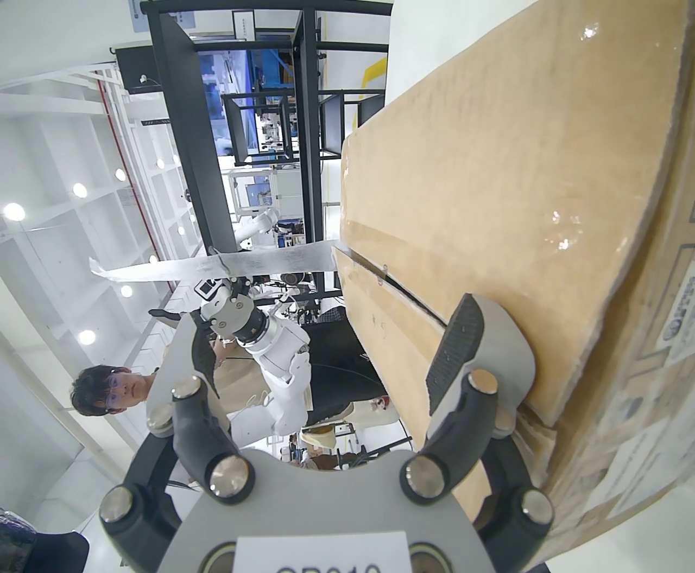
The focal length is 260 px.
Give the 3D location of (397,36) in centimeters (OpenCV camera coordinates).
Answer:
(11.1, -46.9, 44.8)

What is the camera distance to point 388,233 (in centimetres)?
17.7

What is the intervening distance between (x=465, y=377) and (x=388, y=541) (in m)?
0.043

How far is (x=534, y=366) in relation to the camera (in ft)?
0.247

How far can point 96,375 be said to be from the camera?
3.310 feet

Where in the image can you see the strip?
(218, 268)

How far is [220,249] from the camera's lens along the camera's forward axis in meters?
0.829

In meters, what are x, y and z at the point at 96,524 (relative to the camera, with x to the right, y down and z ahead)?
(-0.382, 0.372, 0.385)

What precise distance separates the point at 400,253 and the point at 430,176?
0.050 m

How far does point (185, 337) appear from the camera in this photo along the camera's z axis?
0.098 metres

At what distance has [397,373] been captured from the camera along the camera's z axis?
0.686 feet

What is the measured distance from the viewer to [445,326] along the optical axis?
0.134m

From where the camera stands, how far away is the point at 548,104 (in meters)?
0.067

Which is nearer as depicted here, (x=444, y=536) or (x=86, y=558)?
(x=444, y=536)

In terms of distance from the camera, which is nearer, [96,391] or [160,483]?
[160,483]

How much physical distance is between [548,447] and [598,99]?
9.7 centimetres

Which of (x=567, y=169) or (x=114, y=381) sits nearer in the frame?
(x=567, y=169)

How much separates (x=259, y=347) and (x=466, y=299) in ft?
1.332
